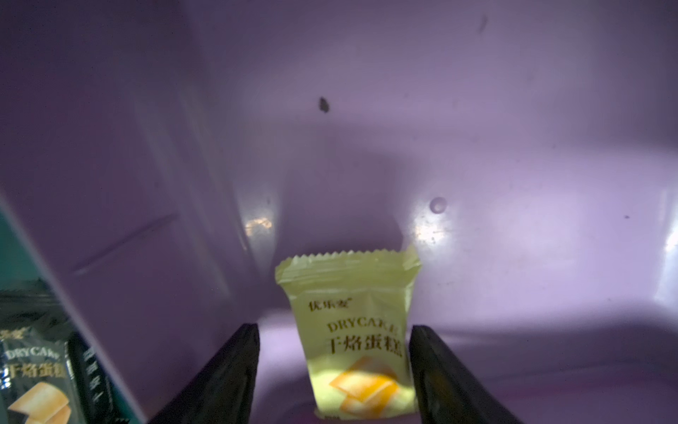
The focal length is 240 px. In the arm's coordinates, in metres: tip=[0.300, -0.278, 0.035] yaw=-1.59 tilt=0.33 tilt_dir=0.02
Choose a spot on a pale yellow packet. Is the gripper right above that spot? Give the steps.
Pale yellow packet: pixel (352, 330)
Where the gripper would land: (335, 341)
Gap right in the image ≈ 0.007 m
Gap up in the image ≈ 0.006 m
Image right, in the arm's axes = (cos(yaw), sin(yaw)) = (cos(-1.59), sin(-1.59)) = (-0.019, -1.000)
Image up, in the arm's axes = (-sin(yaw), cos(yaw)) = (1.000, -0.019)
Move = gap right × image right + gap up × image up = 0.007 × (-0.019, -1.000) + 0.006 × (1.000, -0.019) = (0.006, -0.007) m
Goal = tip + move = (0.300, -0.278) + (0.006, -0.007) = (0.306, -0.285) m
Length of the move = √(0.006² + (-0.007)²) = 0.009 m
Lined up (within 0.02 m)? 0.009 < 0.02, so yes
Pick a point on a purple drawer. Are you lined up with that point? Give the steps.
Purple drawer: pixel (513, 165)
Where the gripper would land: (335, 341)
Gap right in the image ≈ 0.067 m
Gap up in the image ≈ 0.065 m
Image right, in the arm's axes = (cos(yaw), sin(yaw)) = (cos(-1.59), sin(-1.59)) = (-0.019, -1.000)
Image up, in the arm's axes = (-sin(yaw), cos(yaw)) = (1.000, -0.019)
Move = gap right × image right + gap up × image up = 0.067 × (-0.019, -1.000) + 0.065 × (1.000, -0.019) = (0.064, -0.068) m
Goal = tip + move = (0.300, -0.278) + (0.064, -0.068) = (0.364, -0.346) m
Length of the move = √(0.064² + (-0.068)²) = 0.093 m
Lined up (within 0.02 m)? 0.093 ≥ 0.02, so no
